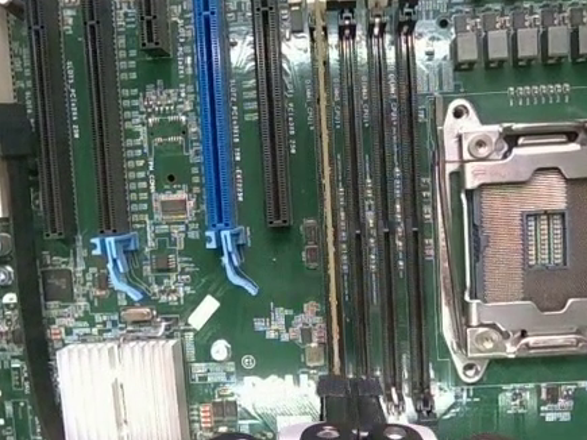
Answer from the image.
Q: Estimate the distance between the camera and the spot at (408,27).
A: approximately 18.6 cm
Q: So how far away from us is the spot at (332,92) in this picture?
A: approximately 19.3 cm
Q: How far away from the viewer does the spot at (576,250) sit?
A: approximately 18.6 cm
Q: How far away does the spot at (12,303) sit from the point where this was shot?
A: approximately 20.9 cm
